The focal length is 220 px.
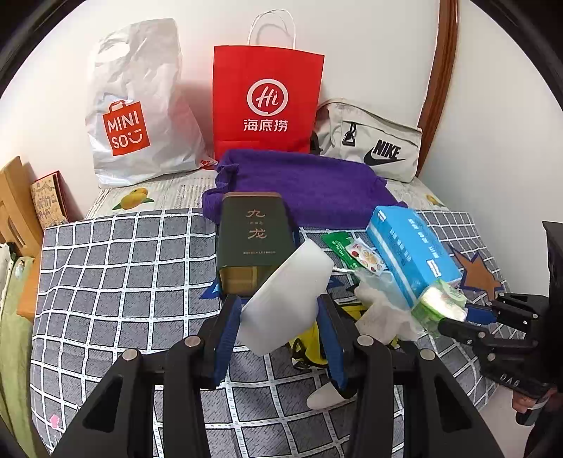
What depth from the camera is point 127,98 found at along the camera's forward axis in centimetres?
22.7

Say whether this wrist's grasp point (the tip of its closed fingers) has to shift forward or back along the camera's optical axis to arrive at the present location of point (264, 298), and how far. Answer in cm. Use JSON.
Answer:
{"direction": "back", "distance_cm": 2.0}

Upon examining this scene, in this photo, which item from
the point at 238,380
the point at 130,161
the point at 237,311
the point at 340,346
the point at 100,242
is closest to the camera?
the point at 340,346

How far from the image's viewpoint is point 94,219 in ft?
0.829

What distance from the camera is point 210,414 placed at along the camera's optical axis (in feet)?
0.462

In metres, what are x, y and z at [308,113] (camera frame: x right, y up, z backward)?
(0.068, 0.290, -0.412)

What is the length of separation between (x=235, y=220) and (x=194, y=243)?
3.18 inches

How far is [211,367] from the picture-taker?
65 mm

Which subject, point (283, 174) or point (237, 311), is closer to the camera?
point (237, 311)

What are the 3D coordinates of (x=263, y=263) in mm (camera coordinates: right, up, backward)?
(-13, -17, -198)

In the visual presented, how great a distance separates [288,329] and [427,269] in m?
0.211

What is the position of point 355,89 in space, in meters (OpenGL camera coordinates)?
(0.229, 0.461, -0.491)

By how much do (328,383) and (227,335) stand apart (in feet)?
0.462

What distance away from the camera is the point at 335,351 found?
75 millimetres

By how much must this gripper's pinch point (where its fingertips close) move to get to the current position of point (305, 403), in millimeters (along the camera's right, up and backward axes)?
(26, -113, -31)

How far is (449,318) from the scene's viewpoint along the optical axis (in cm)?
14.3

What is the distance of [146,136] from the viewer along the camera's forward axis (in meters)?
0.291

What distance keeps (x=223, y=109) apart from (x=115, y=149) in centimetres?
23.2

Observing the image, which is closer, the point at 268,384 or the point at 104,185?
the point at 268,384

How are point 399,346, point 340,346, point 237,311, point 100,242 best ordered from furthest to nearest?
1. point 100,242
2. point 399,346
3. point 237,311
4. point 340,346

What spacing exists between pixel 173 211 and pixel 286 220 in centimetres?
17.8

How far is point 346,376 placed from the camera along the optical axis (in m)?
0.061

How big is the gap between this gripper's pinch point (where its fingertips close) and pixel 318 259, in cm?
4.2

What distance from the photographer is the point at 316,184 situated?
16.59 inches

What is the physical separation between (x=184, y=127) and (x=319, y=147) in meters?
0.335

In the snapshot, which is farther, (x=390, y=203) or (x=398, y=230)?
(x=390, y=203)

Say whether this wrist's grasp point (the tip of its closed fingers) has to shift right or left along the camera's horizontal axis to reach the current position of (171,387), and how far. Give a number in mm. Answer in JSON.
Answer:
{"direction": "left", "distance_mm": 32}
